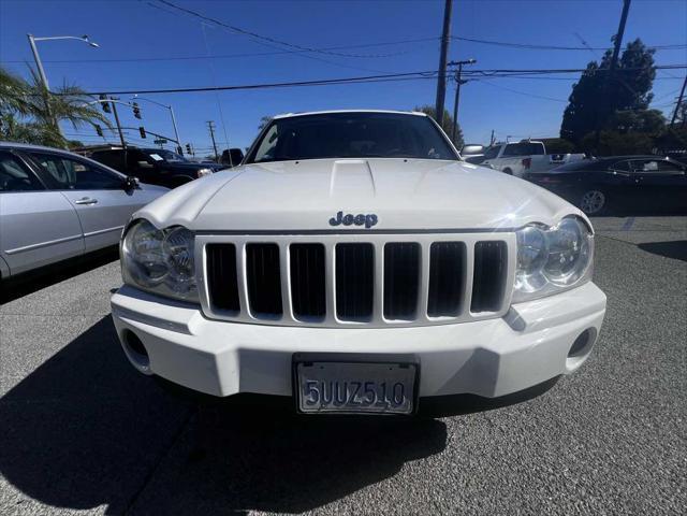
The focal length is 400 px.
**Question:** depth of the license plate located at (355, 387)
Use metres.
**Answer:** 1.16

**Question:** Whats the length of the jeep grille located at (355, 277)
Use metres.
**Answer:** 0.95

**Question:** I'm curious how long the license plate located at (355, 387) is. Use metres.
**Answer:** 0.34

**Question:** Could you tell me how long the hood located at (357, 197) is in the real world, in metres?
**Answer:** 1.46

